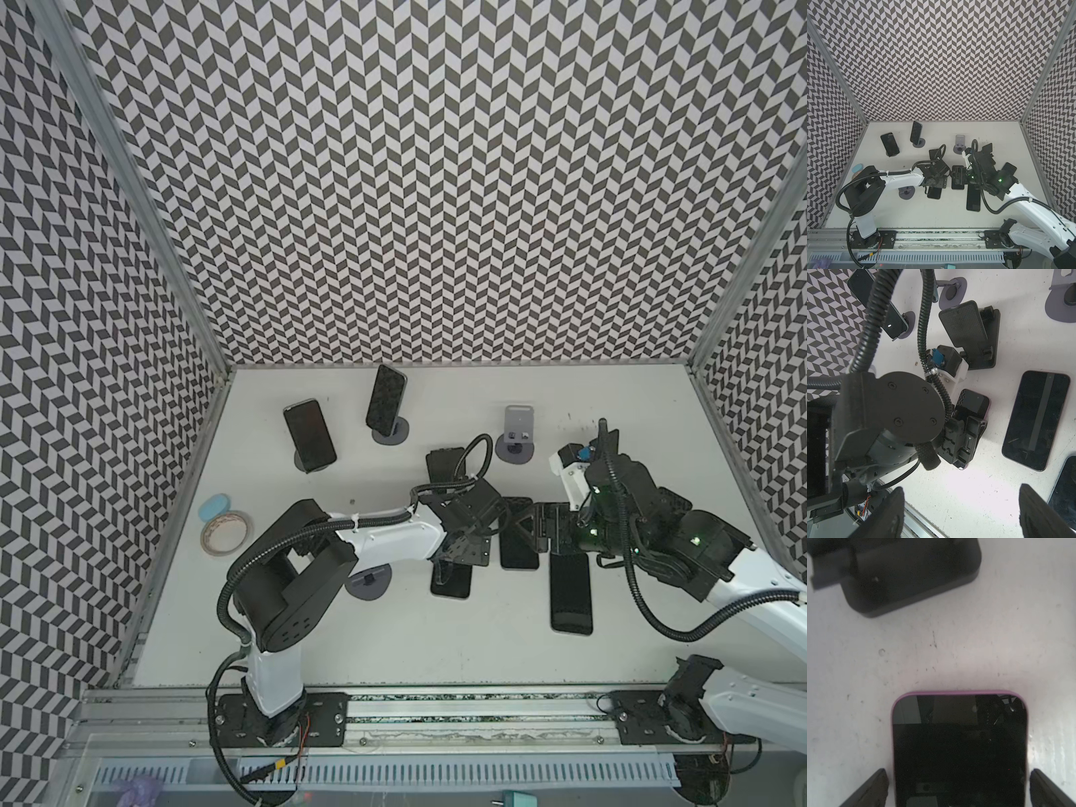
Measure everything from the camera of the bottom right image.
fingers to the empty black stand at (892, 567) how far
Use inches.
approx. 4.2 in
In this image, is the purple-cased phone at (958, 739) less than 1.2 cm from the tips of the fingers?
no
